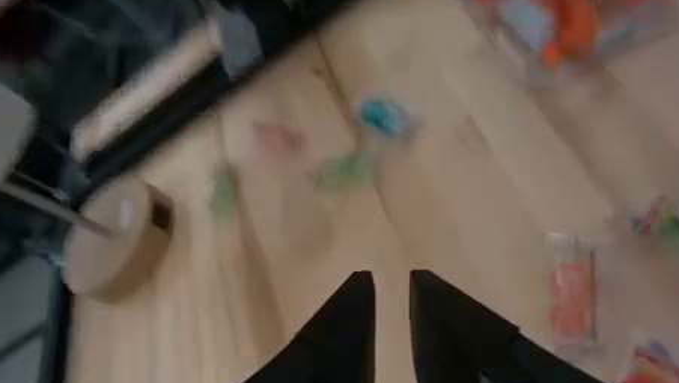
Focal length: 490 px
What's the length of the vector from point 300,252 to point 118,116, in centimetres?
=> 43.0
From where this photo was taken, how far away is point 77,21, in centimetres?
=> 269.9
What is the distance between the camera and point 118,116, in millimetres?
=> 695
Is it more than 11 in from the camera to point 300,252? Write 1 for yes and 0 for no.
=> 1
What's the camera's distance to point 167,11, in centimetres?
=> 290.9
